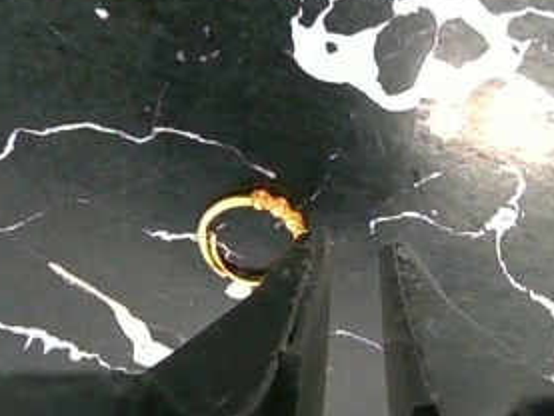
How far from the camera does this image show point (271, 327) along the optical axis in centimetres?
9.8

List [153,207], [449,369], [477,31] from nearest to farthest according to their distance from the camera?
1. [449,369]
2. [477,31]
3. [153,207]

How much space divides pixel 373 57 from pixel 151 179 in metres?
0.05

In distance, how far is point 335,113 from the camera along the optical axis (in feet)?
0.49

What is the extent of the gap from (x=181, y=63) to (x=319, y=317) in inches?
2.30

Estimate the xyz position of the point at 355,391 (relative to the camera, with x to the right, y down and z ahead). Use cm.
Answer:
(1.9, 4.2, 18.4)

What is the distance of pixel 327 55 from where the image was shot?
0.14m

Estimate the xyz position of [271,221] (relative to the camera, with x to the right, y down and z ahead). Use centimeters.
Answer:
(-0.1, 0.2, 16.3)

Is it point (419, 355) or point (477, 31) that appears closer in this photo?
point (419, 355)

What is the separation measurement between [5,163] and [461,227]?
0.09 meters

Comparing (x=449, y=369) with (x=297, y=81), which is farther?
(x=297, y=81)

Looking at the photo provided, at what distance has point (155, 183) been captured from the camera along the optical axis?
0.522 ft

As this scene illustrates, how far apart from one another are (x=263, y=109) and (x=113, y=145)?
30 mm

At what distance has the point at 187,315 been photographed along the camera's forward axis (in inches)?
6.87

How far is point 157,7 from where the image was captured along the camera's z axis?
0.14 metres

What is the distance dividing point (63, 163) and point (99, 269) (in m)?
0.03

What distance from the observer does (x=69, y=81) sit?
14.9cm

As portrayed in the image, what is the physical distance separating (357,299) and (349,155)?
0.04m

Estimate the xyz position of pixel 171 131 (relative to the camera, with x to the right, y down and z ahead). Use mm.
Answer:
(-20, -15, 154)

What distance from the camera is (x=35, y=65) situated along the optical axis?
5.83 inches

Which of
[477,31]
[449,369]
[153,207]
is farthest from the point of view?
[153,207]

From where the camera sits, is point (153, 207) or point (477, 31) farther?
point (153, 207)

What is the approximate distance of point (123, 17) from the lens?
5.64 inches
